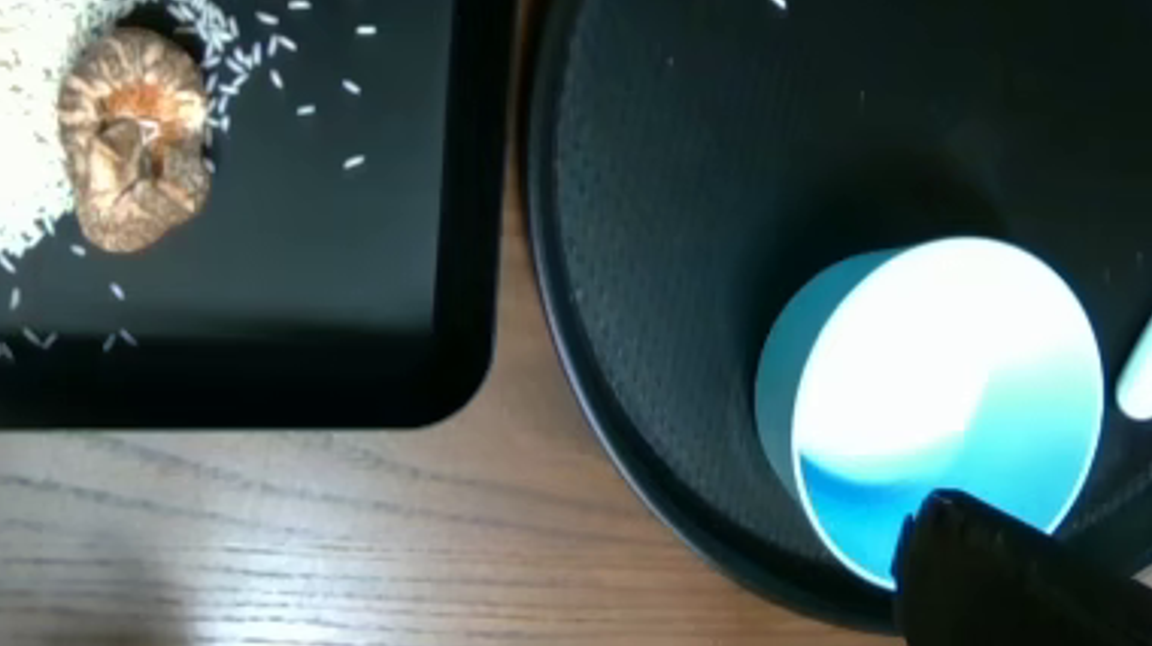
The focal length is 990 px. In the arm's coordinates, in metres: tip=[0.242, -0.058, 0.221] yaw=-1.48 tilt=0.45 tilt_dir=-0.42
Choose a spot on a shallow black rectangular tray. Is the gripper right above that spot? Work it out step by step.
Shallow black rectangular tray: pixel (313, 310)
Spot straight below the gripper: (270, 257)
Gap right in the picture ~ 0.013 m
Gap up in the picture ~ -0.017 m
Picture right, in the arm's axes = (cos(yaw), sin(yaw)) = (cos(-1.48), sin(-1.48)) = (0.091, -0.996)
Picture up, in the arm's axes = (-sin(yaw), cos(yaw)) = (0.996, 0.091)
Move = gap right * picture right + gap up * picture up = 0.013 * (0.091, -0.996) + (-0.017) * (0.996, 0.091) = (-0.016, -0.014) m
New position = tip + move = (0.242, -0.058) + (-0.016, -0.014) = (0.226, -0.072) m
Length of the move = sqrt((-0.016)**2 + (-0.014)**2) = 0.021 m
Lined up (within 0.02 m)? 0.021 >= 0.02, so no
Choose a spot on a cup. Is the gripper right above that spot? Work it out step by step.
Cup: pixel (932, 371)
Spot straight below the gripper: (270, 257)
Gap right in the picture ~ 0.239 m
Gap up in the picture ~ -0.045 m
Picture right, in the arm's axes = (cos(yaw), sin(yaw)) = (cos(-1.48), sin(-1.48)) = (0.091, -0.996)
Picture up, in the arm's axes = (-sin(yaw), cos(yaw)) = (0.996, 0.091)
Move = gap right * picture right + gap up * picture up = 0.239 * (0.091, -0.996) + (-0.045) * (0.996, 0.091) = (-0.023, -0.242) m
New position = tip + move = (0.242, -0.058) + (-0.023, -0.242) = (0.219, -0.300) m
Length of the move = sqrt((-0.023)**2 + (-0.242)**2) = 0.243 m
Lined up (within 0.02 m)? 0.243 >= 0.02, so no
